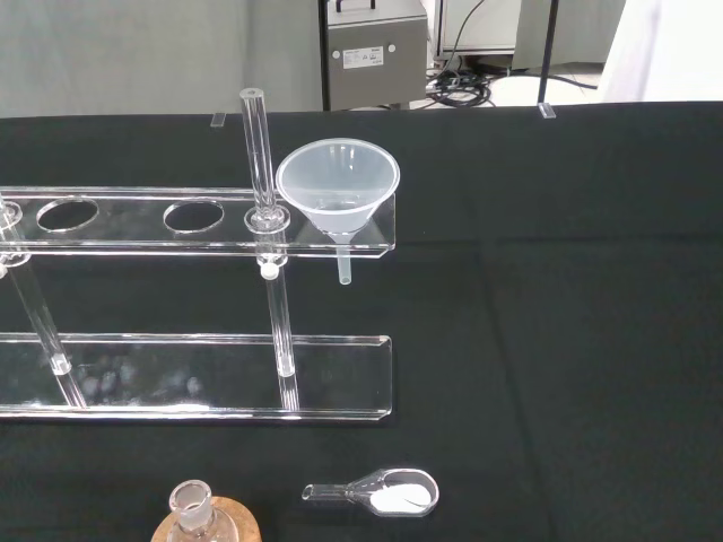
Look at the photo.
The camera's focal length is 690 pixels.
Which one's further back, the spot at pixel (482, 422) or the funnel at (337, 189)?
The spot at pixel (482, 422).
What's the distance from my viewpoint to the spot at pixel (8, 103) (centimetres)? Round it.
Around 174 centimetres.
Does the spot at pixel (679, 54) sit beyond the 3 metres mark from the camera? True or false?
False.
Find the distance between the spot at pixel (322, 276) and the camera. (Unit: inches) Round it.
Around 30 inches.
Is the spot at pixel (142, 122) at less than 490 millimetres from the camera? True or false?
False.
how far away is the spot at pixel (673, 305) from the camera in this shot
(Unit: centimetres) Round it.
Around 72 centimetres.
